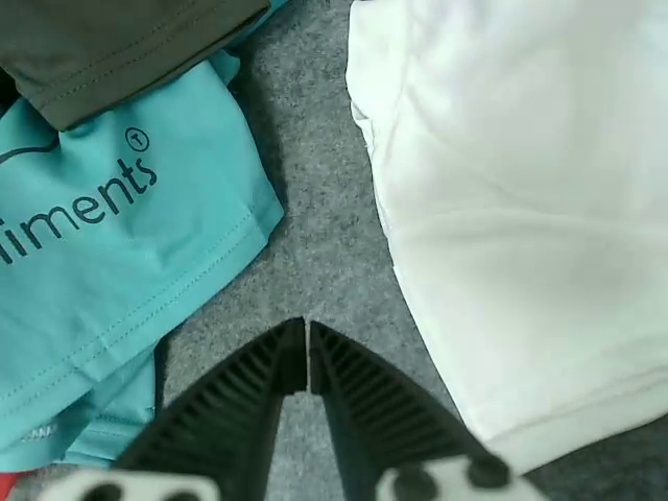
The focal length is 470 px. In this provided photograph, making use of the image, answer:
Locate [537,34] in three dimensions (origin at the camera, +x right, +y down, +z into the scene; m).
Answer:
(0.088, -0.093, 0.203)

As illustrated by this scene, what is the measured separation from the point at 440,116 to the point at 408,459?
6.34 inches

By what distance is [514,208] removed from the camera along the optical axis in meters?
0.213

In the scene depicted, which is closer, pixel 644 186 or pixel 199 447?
pixel 199 447

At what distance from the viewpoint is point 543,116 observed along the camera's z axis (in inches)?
8.28

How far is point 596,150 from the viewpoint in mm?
207

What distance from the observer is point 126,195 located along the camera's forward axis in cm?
19.9

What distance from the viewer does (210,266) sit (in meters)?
0.211

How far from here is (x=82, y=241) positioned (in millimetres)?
196

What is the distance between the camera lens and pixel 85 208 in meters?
0.191

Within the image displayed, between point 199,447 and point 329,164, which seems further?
point 329,164

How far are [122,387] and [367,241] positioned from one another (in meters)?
0.137

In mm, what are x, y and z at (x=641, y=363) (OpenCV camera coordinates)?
(130, 47, 198)

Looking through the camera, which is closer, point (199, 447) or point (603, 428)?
point (199, 447)

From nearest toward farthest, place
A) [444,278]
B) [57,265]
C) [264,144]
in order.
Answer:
[57,265]
[444,278]
[264,144]

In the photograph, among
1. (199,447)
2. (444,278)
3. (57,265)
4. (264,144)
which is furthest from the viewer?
(264,144)

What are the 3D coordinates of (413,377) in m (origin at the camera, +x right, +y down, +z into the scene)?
(0.038, 0.058, 0.219)

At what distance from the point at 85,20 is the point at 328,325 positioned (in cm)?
16.6

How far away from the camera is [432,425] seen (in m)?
0.090

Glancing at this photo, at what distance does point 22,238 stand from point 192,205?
66 millimetres

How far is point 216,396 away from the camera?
0.323 ft

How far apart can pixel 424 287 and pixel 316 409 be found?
0.257 feet

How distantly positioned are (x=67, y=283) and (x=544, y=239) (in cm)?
20.4
